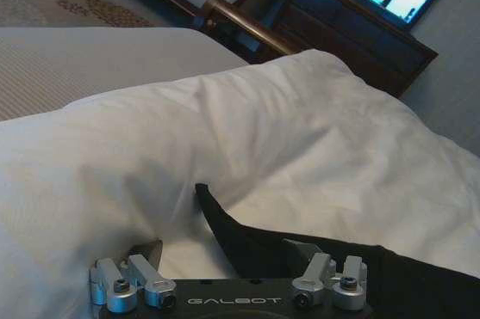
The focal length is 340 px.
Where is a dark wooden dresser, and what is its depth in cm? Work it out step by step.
Pixel: (318, 17)
Edges: (285, 0), (416, 77)
Size in the image = √((416 − 285)² + (77 − 0)²) = 152 px
Physical size ≈ 112.8 cm
Distance = focal length × physical size ÷ size in the image = 340 × 112.8 ÷ 152 = 252.3 cm
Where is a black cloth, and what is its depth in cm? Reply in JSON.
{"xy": [425, 304], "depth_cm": 28.9}
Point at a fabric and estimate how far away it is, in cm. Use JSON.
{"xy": [302, 150], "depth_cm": 44.8}
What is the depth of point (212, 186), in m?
0.271
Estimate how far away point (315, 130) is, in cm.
49.2
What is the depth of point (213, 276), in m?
0.221
